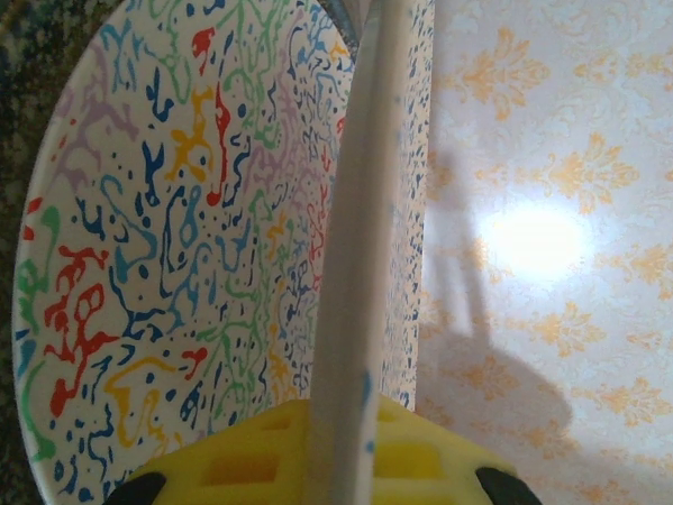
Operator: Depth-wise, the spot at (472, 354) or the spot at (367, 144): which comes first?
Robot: The spot at (367, 144).
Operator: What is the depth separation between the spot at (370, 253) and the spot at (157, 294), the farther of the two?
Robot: 2.5 in.
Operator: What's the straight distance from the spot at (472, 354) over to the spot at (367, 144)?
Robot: 15.7 in.
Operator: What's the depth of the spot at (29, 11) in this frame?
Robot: 3.5 in.
